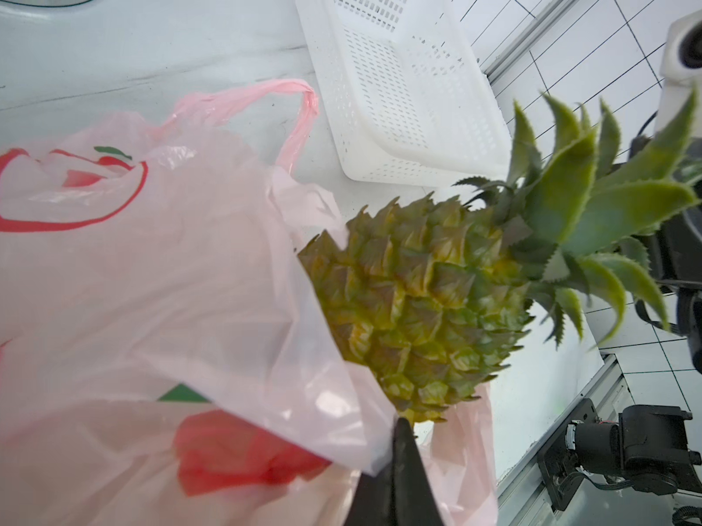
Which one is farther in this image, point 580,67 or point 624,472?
point 580,67

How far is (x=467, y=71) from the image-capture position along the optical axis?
413 mm

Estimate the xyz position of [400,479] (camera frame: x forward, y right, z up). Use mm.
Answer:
(67, 12, -47)

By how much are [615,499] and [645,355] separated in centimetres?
27.2

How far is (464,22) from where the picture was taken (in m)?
0.601

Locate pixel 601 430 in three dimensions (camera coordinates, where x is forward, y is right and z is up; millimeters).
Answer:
(379, 357, -224)

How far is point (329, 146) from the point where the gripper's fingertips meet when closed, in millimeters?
328

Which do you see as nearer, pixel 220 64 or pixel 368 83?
pixel 220 64

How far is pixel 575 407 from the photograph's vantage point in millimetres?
462

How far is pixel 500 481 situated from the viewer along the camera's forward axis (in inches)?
13.48

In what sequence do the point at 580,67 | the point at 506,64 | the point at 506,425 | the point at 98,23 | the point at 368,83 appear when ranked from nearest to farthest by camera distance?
the point at 98,23
the point at 506,425
the point at 368,83
the point at 580,67
the point at 506,64

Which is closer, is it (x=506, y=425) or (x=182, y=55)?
(x=182, y=55)

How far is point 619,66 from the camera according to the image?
21.13 inches

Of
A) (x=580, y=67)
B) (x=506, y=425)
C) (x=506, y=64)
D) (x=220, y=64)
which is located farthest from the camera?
(x=506, y=64)

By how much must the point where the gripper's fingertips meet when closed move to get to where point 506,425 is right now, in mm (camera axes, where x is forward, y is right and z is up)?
(282, 200, -156)

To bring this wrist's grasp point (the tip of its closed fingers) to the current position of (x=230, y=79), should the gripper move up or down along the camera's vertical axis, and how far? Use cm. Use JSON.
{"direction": "up", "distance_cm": 23.0}

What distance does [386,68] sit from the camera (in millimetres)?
476

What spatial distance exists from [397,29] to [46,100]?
471 millimetres

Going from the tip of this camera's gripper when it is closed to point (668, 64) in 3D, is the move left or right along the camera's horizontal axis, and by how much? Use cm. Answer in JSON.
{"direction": "right", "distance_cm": 17.7}

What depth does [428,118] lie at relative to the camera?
46.1cm

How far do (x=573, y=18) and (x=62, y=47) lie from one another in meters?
0.858

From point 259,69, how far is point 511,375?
500mm

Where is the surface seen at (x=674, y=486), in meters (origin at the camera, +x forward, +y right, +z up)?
(0.305, 0.384, -0.250)

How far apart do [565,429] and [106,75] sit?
26.35 inches

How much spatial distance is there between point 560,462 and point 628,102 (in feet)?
2.101

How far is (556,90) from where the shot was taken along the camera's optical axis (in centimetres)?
63.5

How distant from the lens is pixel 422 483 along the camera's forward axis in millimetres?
66
